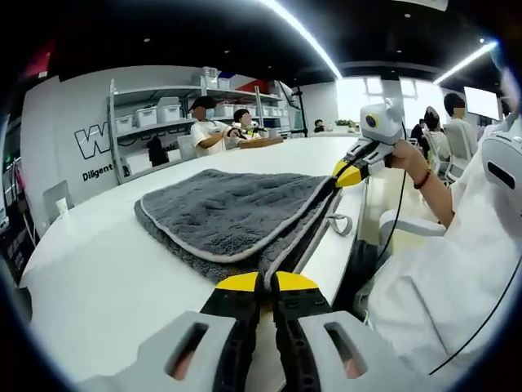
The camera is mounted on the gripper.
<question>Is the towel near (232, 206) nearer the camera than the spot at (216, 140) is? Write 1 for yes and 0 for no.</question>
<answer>1</answer>
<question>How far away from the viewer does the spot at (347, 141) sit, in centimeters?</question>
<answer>Depth: 111.0 centimeters.</answer>
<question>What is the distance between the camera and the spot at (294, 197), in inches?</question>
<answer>8.9 inches from the camera.</answer>
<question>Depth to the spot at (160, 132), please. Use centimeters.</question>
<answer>Estimated at 231.7 centimeters.</answer>
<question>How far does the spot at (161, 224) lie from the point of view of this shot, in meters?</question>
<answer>I'd estimate 0.201 meters.</answer>
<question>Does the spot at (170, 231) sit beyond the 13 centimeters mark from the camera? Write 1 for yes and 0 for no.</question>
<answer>1</answer>
